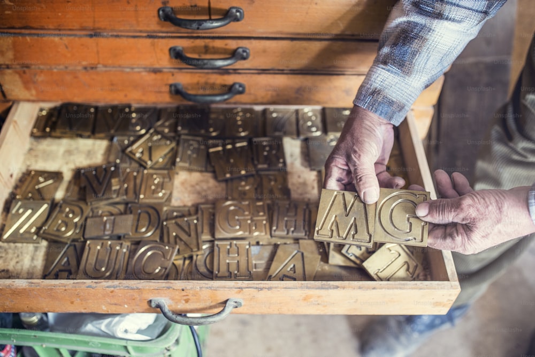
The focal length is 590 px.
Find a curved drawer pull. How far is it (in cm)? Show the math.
Position in the image: (196, 320)
Edge pixels: (151, 306), (243, 304)
Apparent span = sqrt((243 - 151)^2 + (306 - 304)^2) = 92 px
Physical span ≈ 12.3 cm
Depth = focal length * physical span / apparent span = 590 * 12.3 / 92 = 78.9 cm
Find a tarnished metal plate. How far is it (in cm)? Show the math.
Position in the image: (344, 219)
Edge pixels: (319, 205), (373, 236)
Apparent span = sqrt((373 - 319)^2 + (236 - 205)^2) = 62 px
Physical span ≈ 8.4 cm
Depth = focal length * physical span / apparent span = 590 * 8.4 / 62 = 79.9 cm
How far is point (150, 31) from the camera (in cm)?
92.9
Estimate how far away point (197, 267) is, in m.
0.859
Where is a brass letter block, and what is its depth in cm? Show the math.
Position in the image: (392, 264)
Edge pixels: (362, 262), (421, 266)
Apparent span = sqrt((421 - 362)^2 + (266 - 262)^2) = 59 px
Physical span ≈ 8.3 cm
Depth = focal length * physical span / apparent span = 590 * 8.3 / 59 = 83.0 cm
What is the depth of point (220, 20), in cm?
87.6
